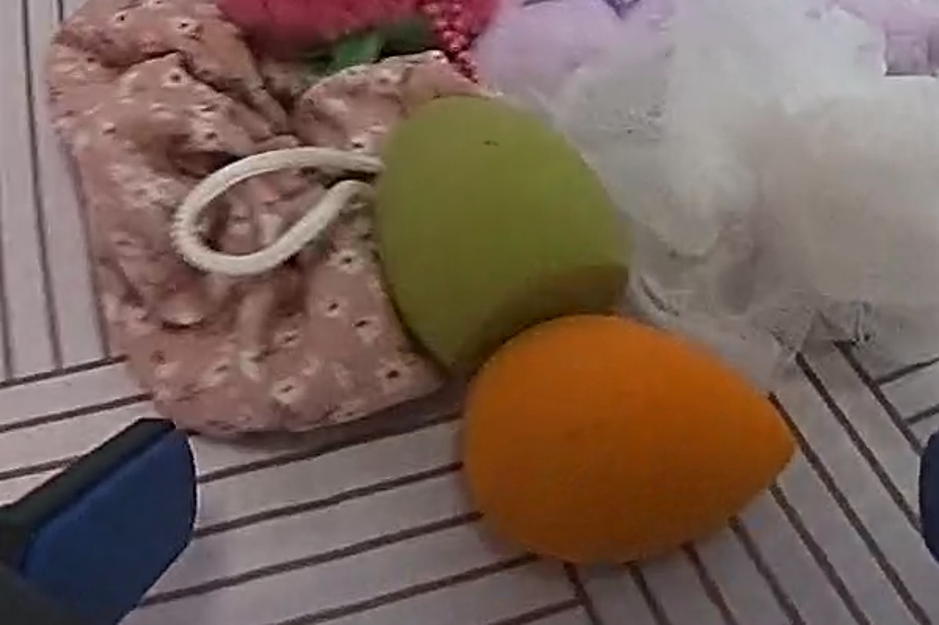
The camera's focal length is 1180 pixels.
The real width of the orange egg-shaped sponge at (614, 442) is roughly 3.8 cm.
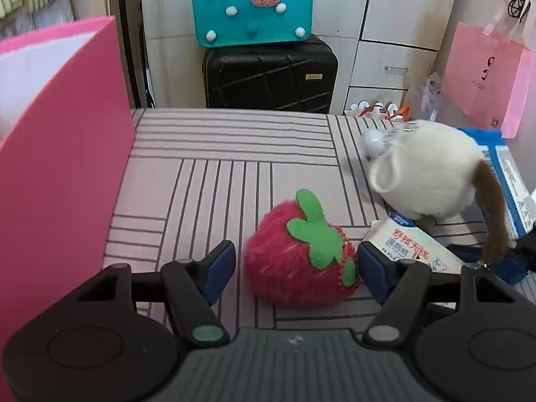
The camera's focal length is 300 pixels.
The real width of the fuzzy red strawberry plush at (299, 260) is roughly 5.6 cm.
